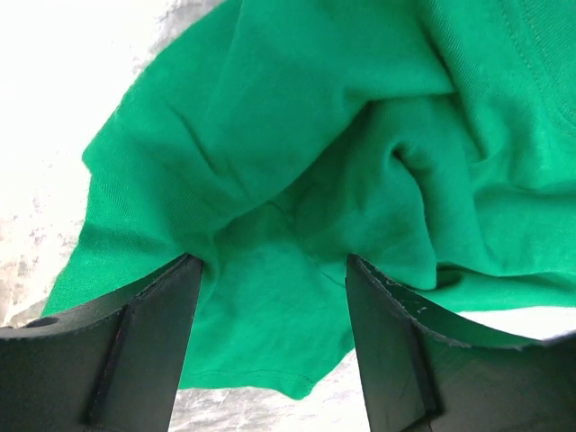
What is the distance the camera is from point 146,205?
124mm

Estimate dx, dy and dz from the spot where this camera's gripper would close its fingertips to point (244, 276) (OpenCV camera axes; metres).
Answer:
(-0.014, 0.010, 0.019)

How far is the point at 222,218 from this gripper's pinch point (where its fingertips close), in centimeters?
3.2

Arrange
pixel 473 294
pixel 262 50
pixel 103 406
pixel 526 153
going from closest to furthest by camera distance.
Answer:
pixel 103 406
pixel 262 50
pixel 526 153
pixel 473 294

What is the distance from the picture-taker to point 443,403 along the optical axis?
2.40 inches

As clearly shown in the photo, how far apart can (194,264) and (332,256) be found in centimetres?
5.8

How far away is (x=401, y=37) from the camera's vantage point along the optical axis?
0.103 meters

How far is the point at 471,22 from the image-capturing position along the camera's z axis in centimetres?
9.9

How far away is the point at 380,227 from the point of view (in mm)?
135

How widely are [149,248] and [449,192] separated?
11.5cm

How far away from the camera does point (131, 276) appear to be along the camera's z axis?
14.5 centimetres

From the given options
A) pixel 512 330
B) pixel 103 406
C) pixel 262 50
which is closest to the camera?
pixel 103 406

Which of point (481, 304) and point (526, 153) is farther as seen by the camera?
point (481, 304)

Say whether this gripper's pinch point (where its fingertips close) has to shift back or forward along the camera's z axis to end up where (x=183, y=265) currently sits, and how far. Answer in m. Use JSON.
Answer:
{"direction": "back", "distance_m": 0.023}

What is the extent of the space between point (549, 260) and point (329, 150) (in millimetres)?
111

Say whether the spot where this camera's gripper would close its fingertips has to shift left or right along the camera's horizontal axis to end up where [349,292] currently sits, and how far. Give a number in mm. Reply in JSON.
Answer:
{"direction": "right", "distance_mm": 32}

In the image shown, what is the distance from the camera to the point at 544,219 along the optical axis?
149mm

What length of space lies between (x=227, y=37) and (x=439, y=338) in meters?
0.095

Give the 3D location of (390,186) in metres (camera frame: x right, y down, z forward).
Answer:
(0.036, -0.011, 0.124)

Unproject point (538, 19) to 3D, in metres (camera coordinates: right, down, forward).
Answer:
(0.073, -0.058, 0.101)

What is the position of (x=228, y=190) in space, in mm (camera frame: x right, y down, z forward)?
(-20, -9, 119)

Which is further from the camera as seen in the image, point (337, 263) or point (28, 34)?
point (337, 263)

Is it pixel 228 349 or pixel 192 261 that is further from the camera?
pixel 228 349

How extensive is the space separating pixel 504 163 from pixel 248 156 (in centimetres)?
10.2

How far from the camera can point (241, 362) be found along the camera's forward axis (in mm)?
211

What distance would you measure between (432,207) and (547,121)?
0.162 feet

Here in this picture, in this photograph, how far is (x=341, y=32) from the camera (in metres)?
0.100
